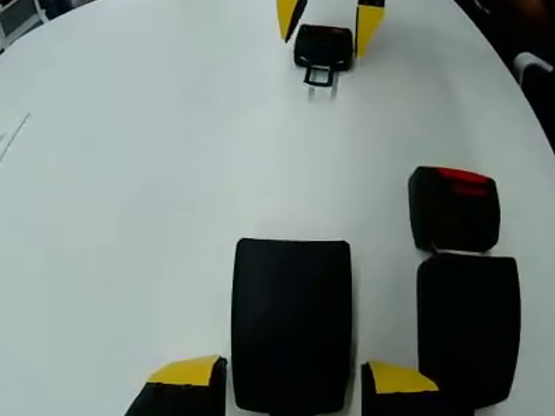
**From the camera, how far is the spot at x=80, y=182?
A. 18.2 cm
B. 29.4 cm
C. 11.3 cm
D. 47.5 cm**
A

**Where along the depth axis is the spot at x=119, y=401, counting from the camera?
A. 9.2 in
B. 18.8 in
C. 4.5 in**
C

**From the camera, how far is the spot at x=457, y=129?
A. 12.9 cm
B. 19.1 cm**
B

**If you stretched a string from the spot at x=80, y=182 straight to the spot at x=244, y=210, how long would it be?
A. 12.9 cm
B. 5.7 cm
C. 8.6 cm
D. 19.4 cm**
A

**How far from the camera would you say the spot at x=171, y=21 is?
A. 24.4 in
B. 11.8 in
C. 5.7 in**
B

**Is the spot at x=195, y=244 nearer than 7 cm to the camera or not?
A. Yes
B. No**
B

